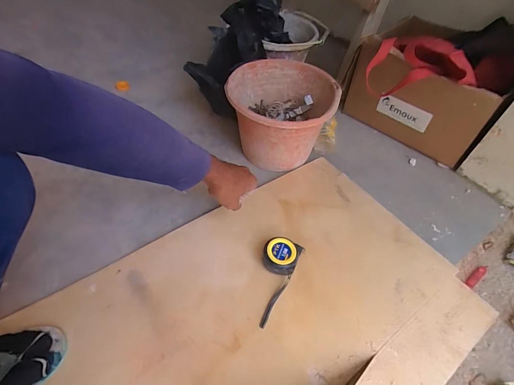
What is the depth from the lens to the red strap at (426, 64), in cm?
78.6
